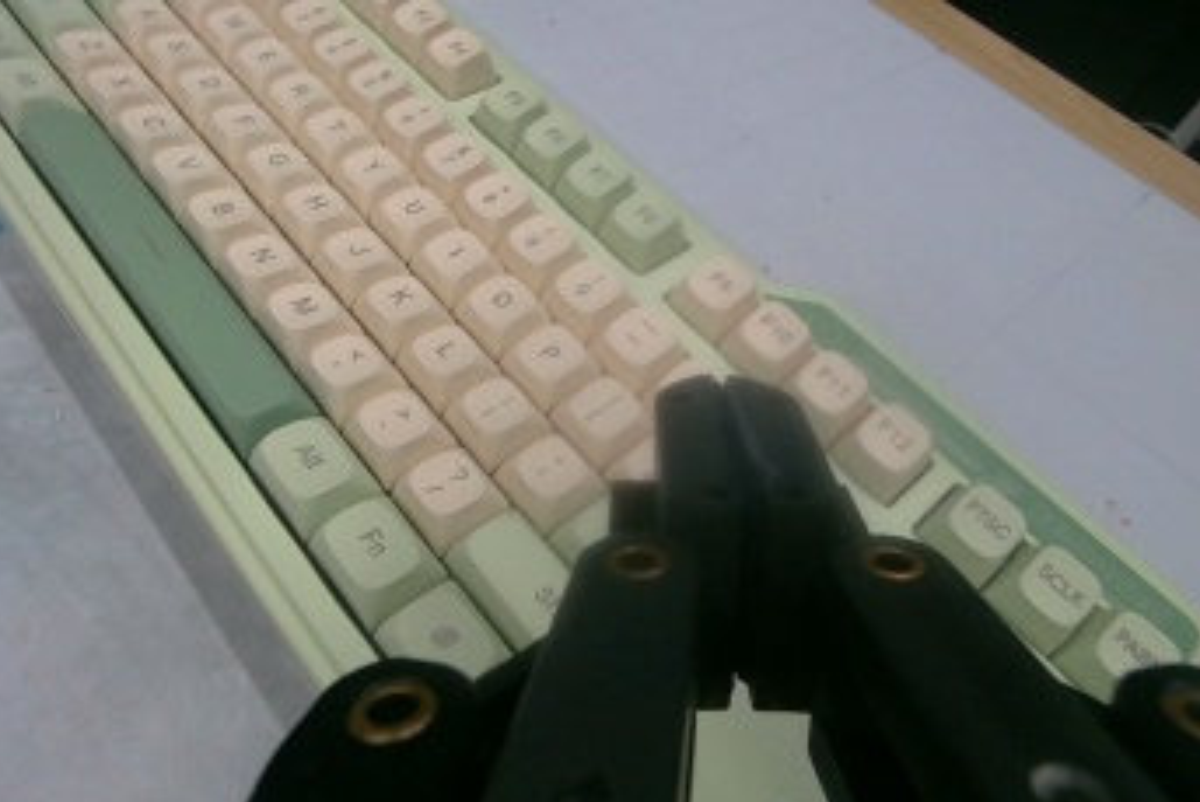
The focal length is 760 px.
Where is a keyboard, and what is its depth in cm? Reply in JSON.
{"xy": [393, 292], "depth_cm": 17.8}
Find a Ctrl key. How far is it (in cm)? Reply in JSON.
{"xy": [439, 632], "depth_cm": 13.8}
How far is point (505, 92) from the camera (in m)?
0.219
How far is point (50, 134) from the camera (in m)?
0.187
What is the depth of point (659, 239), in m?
0.199
